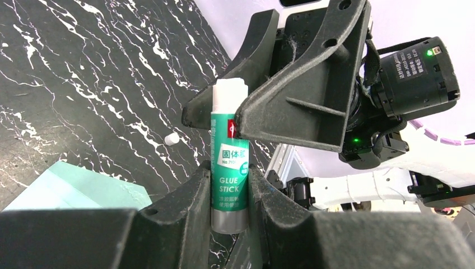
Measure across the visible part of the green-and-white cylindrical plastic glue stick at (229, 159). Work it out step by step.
True size ≈ 7.6 cm
Endpoints: (229, 79), (229, 233)
Size in the image = 233 − 79 = 154 px
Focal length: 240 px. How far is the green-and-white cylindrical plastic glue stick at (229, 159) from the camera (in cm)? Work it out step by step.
Distance = focal length × true size ÷ size in the image = 240 × 7.6 ÷ 154 = 11.8 cm
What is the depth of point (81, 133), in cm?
35.5
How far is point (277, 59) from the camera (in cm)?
19.2
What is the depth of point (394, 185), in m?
0.450
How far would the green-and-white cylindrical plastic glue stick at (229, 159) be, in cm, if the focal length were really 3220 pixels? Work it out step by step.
Distance = focal length × true size ÷ size in the image = 3220 × 7.6 ÷ 154 = 158.9 cm
